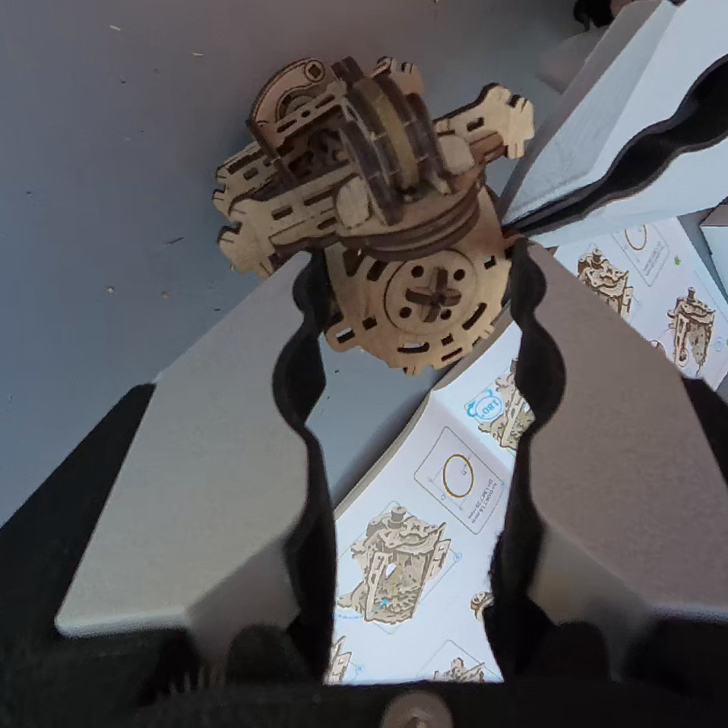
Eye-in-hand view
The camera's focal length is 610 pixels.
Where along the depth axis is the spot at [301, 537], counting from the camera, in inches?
2.9 inches
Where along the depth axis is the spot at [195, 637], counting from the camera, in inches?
2.7 inches
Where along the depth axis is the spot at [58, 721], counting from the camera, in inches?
2.4 inches
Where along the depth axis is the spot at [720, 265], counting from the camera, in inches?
11.9 inches
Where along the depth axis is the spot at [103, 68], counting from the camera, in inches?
7.4 inches
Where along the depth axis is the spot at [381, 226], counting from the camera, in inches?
4.9 inches
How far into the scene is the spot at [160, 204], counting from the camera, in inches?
7.9 inches
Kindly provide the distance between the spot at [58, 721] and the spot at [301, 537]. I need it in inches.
1.0 inches
